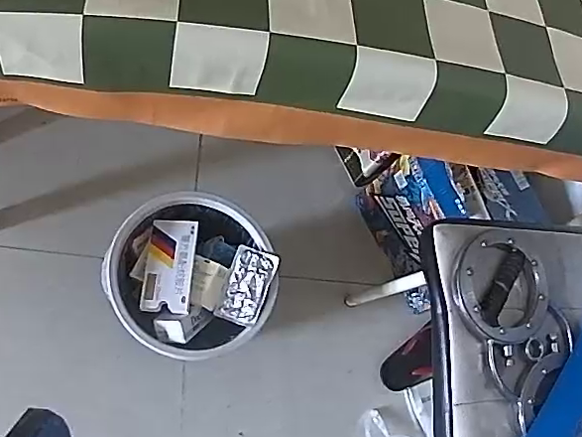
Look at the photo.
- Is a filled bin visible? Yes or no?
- yes
